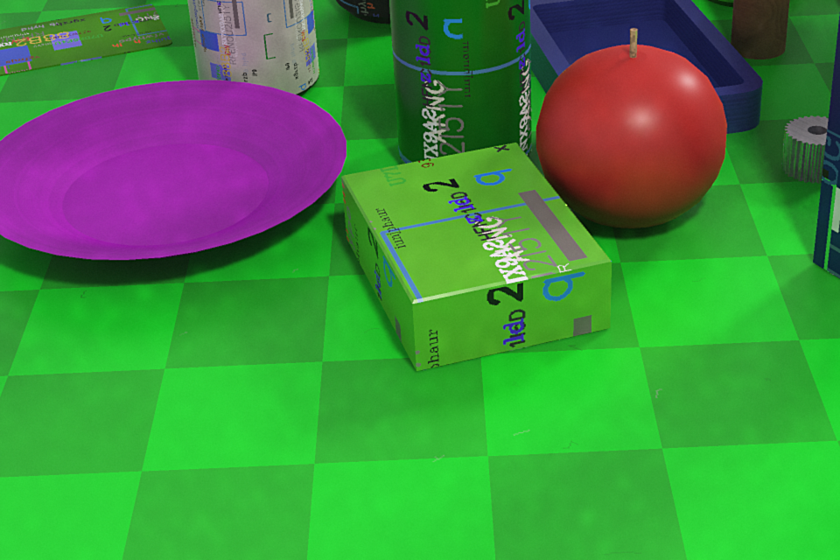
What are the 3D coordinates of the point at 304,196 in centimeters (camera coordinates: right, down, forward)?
(-4.3, -3.1, 55.6)

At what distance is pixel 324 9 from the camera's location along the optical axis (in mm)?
744

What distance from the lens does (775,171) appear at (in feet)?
1.92

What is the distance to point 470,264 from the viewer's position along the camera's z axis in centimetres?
48.9

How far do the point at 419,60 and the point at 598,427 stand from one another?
0.562 ft

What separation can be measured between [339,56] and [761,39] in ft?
0.62

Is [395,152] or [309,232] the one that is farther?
[395,152]

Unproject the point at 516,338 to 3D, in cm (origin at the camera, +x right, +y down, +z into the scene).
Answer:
(3.1, 1.9, 49.2)

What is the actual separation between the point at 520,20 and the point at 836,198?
5.28 inches

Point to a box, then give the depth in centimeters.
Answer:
[475,255], 49.3 centimeters

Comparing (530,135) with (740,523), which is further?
(530,135)

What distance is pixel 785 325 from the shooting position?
500 millimetres

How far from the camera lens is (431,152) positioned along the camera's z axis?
58.1cm

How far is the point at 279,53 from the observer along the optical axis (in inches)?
25.18

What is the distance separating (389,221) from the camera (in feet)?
1.69

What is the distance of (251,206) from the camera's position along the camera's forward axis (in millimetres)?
575

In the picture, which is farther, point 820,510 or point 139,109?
point 139,109

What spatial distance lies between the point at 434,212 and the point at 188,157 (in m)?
0.14
